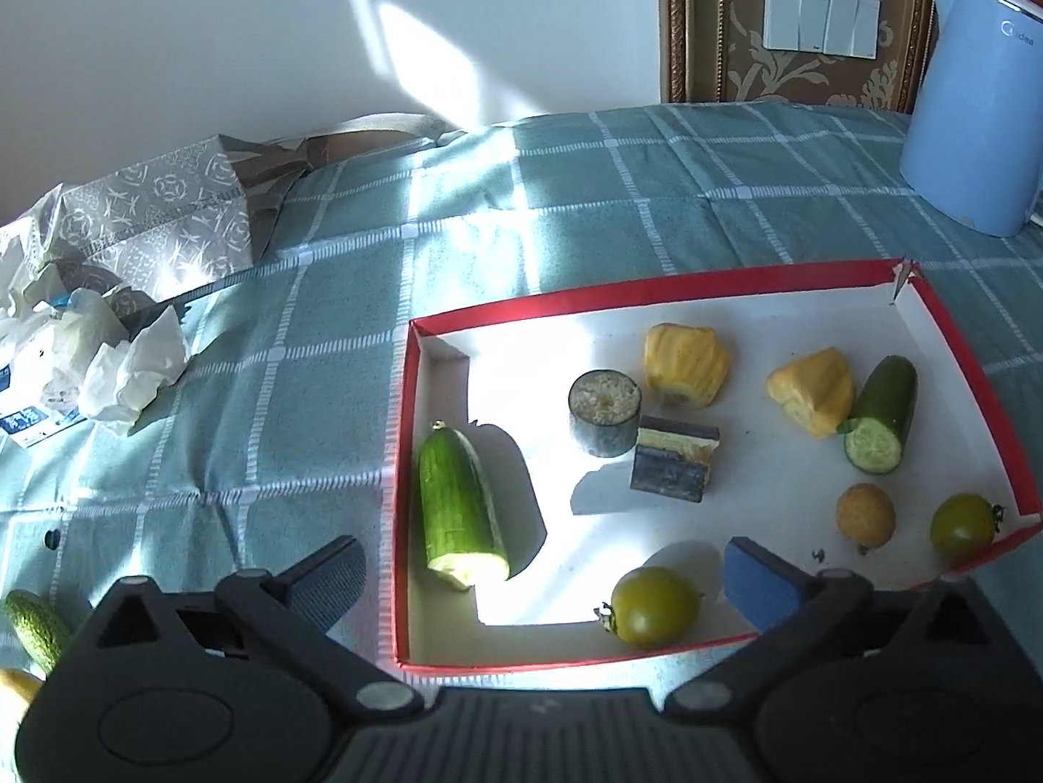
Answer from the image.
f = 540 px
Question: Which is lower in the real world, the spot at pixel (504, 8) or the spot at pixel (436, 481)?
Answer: The spot at pixel (436, 481).

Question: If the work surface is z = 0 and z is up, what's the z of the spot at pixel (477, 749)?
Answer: About 17.4 cm.

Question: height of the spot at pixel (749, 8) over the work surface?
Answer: About 10.3 cm.

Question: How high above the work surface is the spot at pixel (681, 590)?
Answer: About 3.1 cm.

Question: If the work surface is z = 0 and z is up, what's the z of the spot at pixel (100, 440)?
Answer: About 0.0 cm.

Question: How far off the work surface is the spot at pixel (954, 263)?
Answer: About 0.0 cm.

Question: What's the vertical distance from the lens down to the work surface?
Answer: About 23.4 cm.

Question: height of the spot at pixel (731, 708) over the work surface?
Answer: About 16.5 cm.

